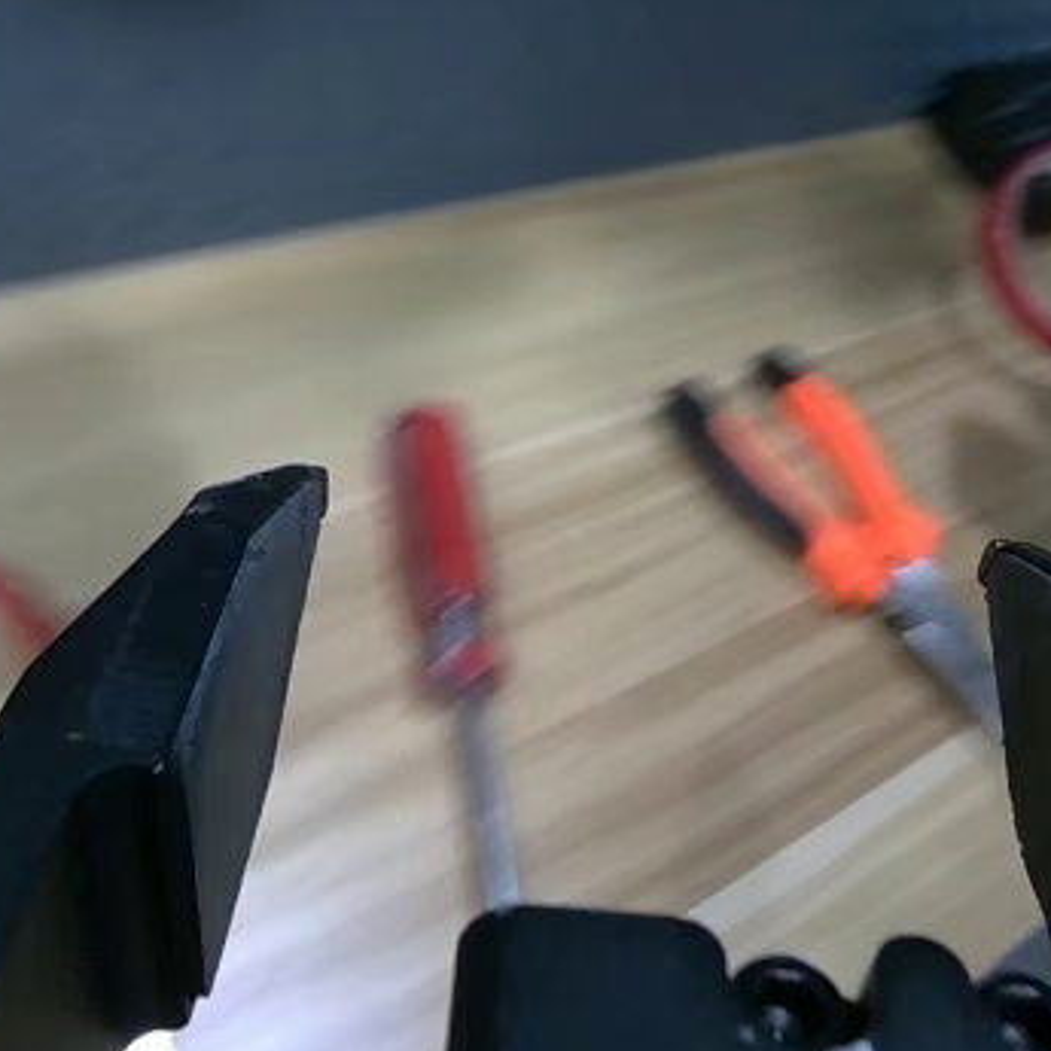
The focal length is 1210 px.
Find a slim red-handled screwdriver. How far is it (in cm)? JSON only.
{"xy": [431, 495], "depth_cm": 32.1}
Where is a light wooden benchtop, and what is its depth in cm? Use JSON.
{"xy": [735, 757], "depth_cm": 31.2}
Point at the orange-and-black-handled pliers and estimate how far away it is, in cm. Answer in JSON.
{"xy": [866, 549], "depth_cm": 35.8}
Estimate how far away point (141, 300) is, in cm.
35.1
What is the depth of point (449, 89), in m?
0.36
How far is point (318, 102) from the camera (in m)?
0.34
